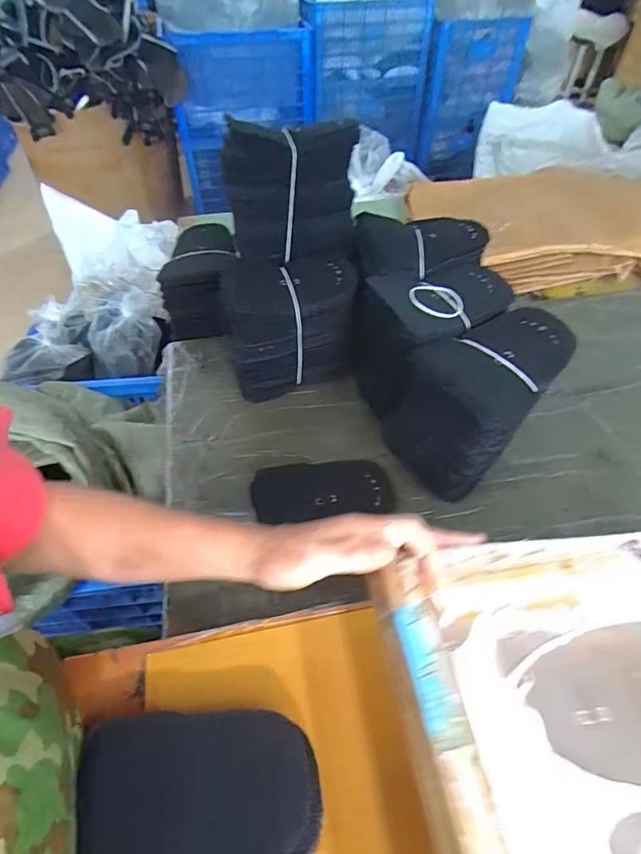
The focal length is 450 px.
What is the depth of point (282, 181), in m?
0.48
